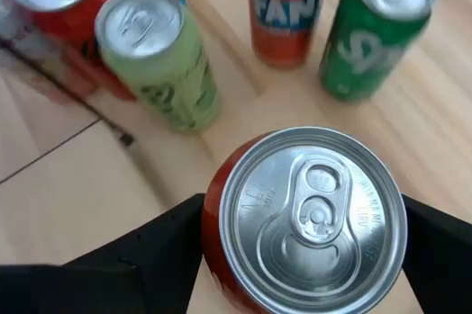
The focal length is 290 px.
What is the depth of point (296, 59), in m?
0.30
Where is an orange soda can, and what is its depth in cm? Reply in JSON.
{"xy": [285, 9], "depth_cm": 22.5}
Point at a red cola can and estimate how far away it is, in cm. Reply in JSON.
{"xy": [304, 224], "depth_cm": 7.9}
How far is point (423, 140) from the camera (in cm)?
29.4
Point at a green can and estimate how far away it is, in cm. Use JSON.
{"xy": [382, 16], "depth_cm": 19.0}
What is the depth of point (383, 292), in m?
0.07
